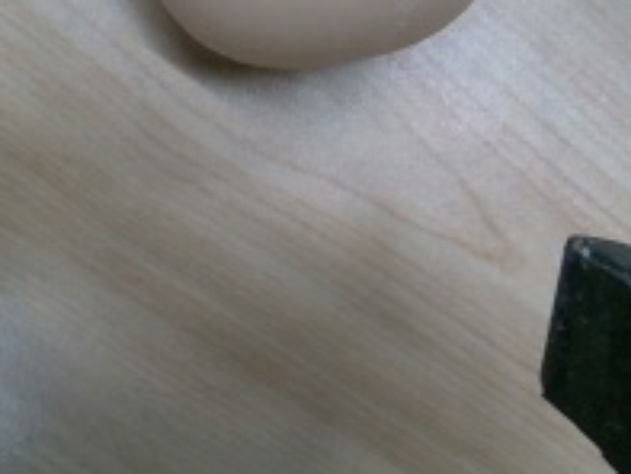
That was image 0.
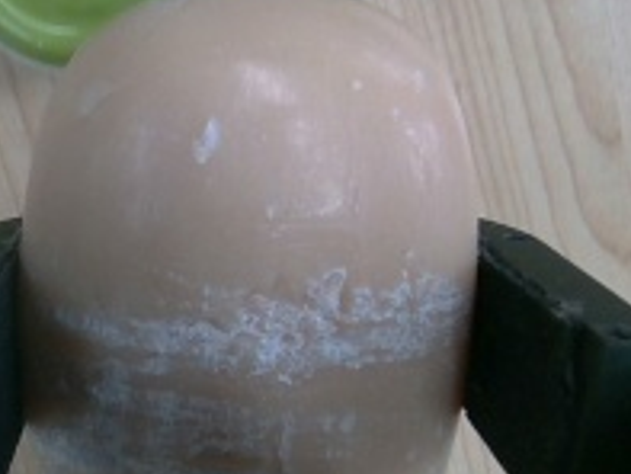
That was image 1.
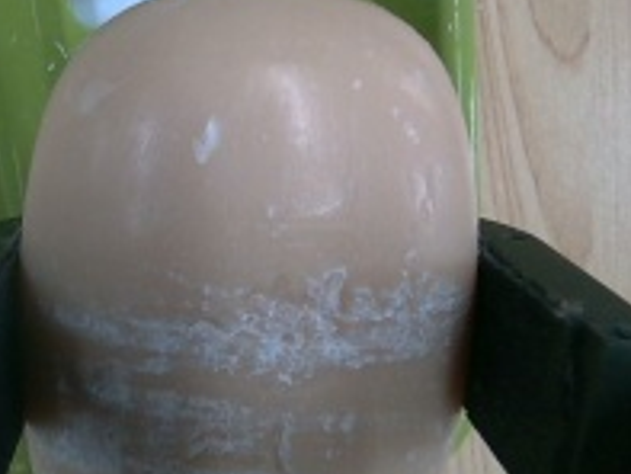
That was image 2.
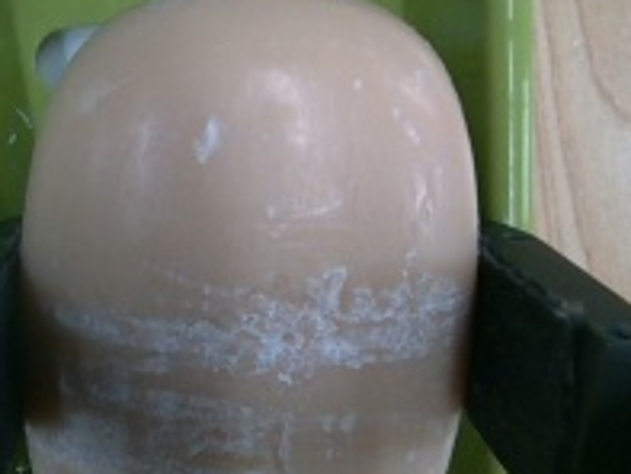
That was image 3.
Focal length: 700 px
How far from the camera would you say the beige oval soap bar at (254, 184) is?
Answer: 2.5 in
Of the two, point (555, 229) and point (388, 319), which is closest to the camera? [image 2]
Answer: point (388, 319)
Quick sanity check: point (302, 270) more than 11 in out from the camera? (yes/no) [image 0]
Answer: no
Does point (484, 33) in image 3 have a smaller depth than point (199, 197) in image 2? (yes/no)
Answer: no
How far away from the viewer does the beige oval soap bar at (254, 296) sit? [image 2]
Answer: 2.5 in
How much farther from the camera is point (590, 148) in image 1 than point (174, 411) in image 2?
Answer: 5.0 in
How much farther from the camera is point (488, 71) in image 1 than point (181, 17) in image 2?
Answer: 4.5 in
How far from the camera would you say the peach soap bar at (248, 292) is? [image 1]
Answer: 2.5 in
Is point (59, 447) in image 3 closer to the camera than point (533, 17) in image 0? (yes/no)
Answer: yes
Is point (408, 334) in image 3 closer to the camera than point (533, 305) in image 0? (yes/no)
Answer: yes
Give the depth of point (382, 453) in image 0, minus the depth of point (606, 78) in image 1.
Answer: -2.5 in
